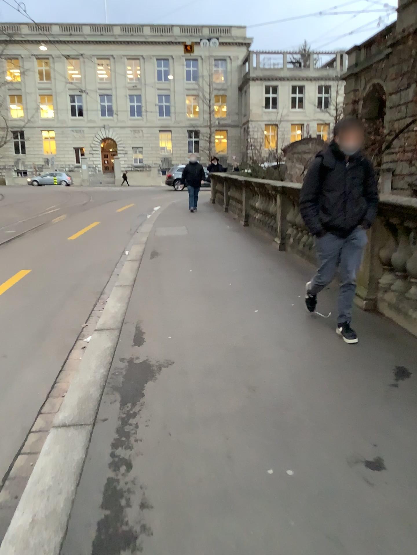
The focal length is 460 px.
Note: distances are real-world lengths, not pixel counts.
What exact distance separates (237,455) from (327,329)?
1878 mm

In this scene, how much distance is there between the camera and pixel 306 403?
2768mm

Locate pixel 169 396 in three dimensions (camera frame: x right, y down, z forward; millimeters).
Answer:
(-243, 799, 2922)

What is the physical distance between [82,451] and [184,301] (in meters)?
2.54

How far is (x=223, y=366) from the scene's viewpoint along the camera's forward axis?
332cm

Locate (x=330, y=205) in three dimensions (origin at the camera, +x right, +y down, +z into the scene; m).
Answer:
(0.95, -0.51, 3.56)

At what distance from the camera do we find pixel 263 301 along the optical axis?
186 inches

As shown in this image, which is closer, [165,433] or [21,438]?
[165,433]

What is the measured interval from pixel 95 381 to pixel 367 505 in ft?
6.30

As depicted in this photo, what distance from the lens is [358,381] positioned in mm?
2990

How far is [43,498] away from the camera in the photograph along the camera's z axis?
2.08 meters

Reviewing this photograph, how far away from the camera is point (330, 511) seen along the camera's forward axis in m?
1.92

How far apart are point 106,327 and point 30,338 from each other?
69 cm

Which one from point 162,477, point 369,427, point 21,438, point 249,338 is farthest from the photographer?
point 249,338

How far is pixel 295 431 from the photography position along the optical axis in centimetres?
249

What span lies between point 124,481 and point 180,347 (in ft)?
5.25

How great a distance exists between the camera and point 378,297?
4340 millimetres

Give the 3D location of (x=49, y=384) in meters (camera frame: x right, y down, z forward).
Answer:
(-1.15, 0.82, 3.36)

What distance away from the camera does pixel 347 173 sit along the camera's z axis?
3.53 m

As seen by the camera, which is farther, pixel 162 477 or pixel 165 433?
pixel 165 433

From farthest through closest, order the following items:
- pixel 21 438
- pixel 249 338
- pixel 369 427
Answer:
1. pixel 249 338
2. pixel 21 438
3. pixel 369 427

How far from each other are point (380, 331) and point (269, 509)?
2282 mm
